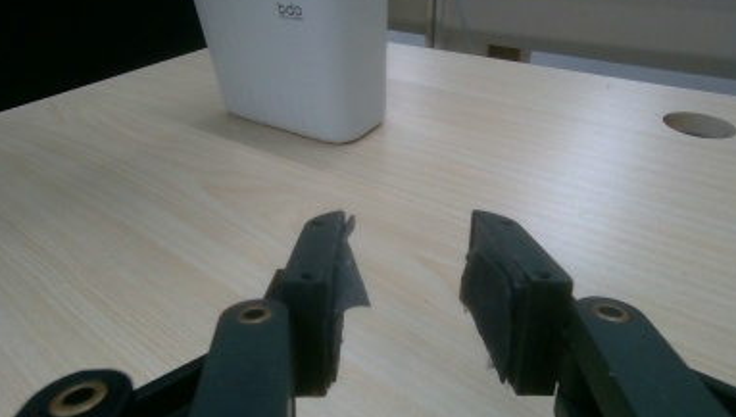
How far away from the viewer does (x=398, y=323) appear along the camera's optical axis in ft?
0.608

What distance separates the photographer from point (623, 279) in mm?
200

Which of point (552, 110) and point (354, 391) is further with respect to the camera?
point (552, 110)

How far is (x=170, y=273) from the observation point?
0.217 m

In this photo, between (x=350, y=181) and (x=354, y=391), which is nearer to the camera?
(x=354, y=391)

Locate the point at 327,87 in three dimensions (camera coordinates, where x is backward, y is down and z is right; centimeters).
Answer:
(-29.1, -8.4, -2.8)

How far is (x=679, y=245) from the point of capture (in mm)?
218

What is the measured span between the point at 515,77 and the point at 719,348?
32.0cm

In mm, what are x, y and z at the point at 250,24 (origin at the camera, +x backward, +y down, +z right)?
(-294, -129, -82)

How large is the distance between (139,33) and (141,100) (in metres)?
0.447

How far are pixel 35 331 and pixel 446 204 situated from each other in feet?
0.721

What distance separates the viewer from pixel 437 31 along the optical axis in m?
1.661

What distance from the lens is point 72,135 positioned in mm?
356

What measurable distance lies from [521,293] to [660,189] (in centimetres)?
24.5

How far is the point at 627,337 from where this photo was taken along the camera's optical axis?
0.202ft

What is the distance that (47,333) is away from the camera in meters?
0.190

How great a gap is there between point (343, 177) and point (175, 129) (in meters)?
0.168

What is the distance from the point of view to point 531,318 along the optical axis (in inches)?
2.86

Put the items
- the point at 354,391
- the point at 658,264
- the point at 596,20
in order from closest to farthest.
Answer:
1. the point at 354,391
2. the point at 658,264
3. the point at 596,20

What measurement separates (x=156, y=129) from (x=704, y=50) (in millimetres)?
1547

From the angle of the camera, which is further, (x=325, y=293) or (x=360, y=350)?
(x=360, y=350)

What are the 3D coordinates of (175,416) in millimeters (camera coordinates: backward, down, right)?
(-63, 32, -29)

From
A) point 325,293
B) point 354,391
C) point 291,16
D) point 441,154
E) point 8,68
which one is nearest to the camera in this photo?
point 325,293
